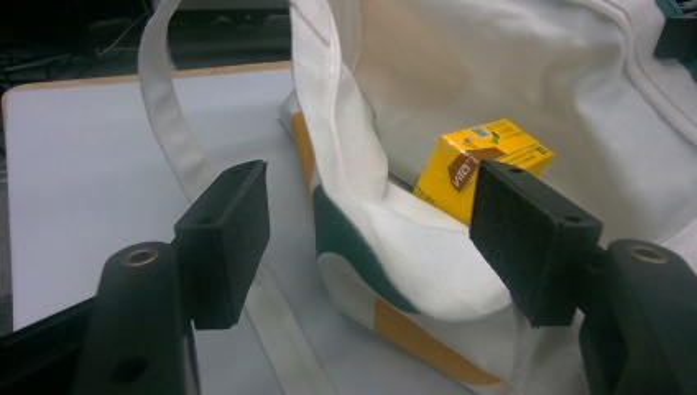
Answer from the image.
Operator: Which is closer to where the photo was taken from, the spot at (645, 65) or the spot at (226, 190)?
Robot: the spot at (226, 190)
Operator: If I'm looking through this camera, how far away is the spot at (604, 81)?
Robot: 20.6 cm
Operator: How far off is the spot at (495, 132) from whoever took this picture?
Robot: 21.2 cm
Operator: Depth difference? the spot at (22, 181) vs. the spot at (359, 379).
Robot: 4.8 cm
